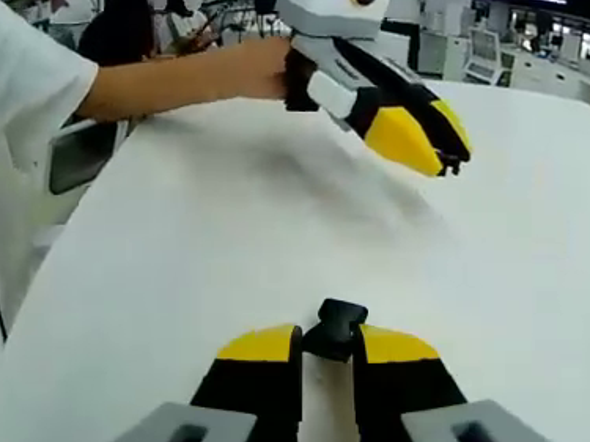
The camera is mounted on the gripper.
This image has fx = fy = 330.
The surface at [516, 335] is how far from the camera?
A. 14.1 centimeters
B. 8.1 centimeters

A

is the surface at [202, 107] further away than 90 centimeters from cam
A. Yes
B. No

B

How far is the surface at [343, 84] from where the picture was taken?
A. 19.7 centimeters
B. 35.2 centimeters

A

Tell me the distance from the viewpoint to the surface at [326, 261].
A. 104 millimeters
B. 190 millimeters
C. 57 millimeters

B

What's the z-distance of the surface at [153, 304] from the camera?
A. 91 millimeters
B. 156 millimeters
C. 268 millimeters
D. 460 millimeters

B

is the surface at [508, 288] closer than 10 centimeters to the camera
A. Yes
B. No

B

